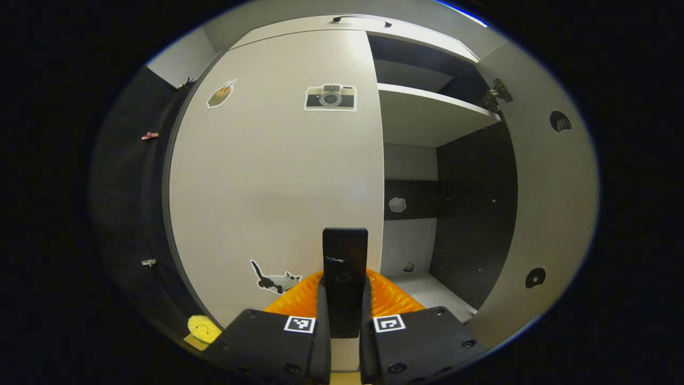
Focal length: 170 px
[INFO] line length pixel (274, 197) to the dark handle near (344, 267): 8.6 centimetres
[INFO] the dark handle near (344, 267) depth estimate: 10.8 centimetres
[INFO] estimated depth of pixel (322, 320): 6.5 centimetres
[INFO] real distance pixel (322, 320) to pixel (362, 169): 12.6 centimetres
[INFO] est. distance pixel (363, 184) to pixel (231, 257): 15.6 centimetres
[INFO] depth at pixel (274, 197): 14.0 centimetres
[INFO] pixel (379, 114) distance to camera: 14.0 centimetres
